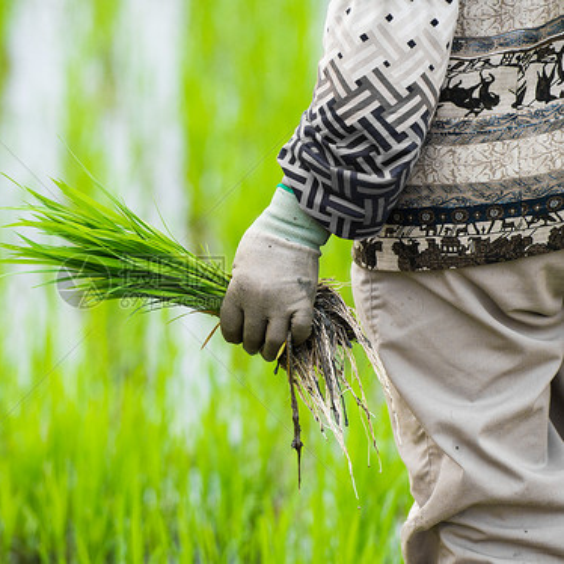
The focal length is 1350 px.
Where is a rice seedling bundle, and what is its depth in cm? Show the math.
Location: (193, 284)
Endpoints: (15, 208), (383, 386)
Size in the image = sqrt((383 - 15)**2 + (386 - 208)**2) = 409 px
Actual size ~ 40.8 cm
Depth = focal length * actual size / size in the image = 1350 * 40.8 / 409 = 134.7 cm
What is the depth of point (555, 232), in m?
1.139
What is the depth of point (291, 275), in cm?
119.3
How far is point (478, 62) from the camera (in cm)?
114.0
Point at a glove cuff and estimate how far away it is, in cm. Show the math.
Location: (291, 220)
Endpoints: (269, 205), (324, 243)
Size in the image = sqrt((324 - 269)**2 + (243 - 205)**2) = 67 px
Actual size ~ 5.9 cm
Depth = focal length * actual size / size in the image = 1350 * 5.9 / 67 = 118.9 cm
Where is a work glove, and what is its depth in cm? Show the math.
Location: (273, 279)
Endpoints: (254, 353), (294, 196)
Size in the image = sqrt((294 - 254)**2 + (353 - 196)**2) = 162 px
Actual size ~ 14.4 cm
Depth = focal length * actual size / size in the image = 1350 * 14.4 / 162 = 120.0 cm
